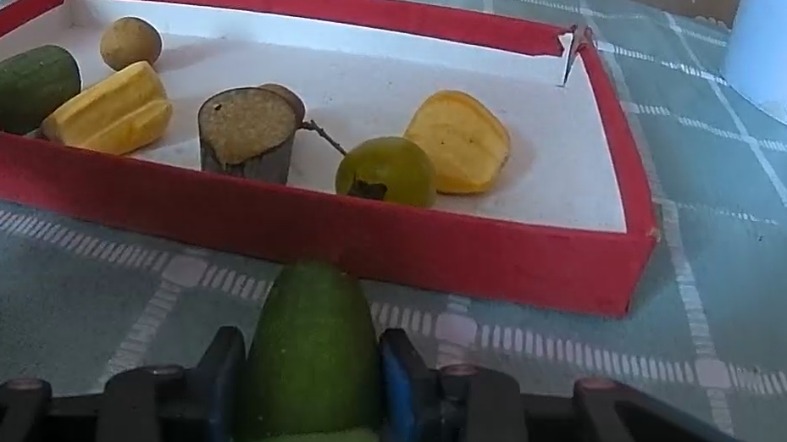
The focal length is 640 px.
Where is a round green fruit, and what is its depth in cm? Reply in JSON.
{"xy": [386, 169], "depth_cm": 20.7}
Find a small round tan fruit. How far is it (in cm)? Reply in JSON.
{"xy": [133, 45], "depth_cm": 30.2}
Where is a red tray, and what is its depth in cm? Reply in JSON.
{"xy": [415, 245], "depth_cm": 18.9}
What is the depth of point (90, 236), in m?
0.21
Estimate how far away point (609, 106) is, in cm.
25.6
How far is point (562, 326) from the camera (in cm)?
19.1
